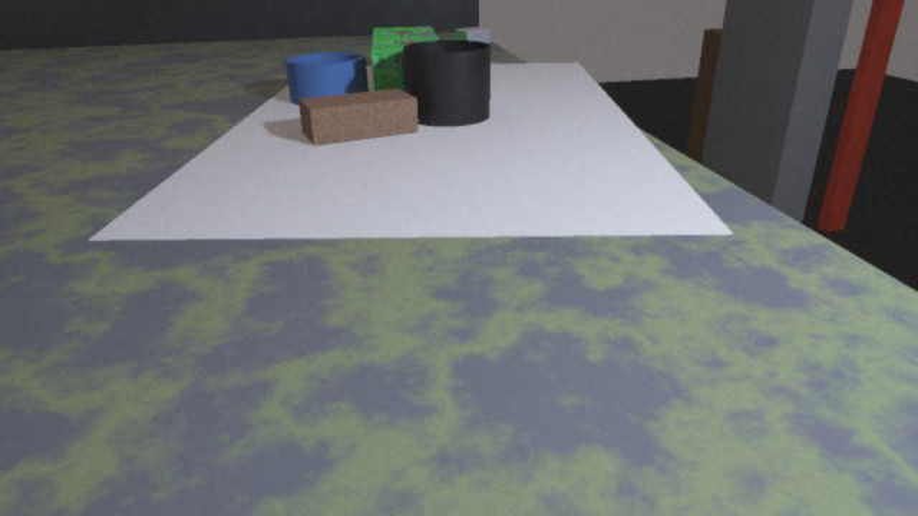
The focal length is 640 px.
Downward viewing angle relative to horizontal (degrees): 26
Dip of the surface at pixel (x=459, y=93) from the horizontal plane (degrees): 89
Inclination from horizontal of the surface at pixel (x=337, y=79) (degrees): 90
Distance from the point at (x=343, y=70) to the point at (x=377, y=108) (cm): 15.4
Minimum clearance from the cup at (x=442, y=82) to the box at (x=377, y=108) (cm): 0.8
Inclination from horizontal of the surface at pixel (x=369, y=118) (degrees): 90
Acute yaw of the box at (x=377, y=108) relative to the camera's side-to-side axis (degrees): 24
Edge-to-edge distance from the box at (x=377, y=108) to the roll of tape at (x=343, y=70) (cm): 10.0
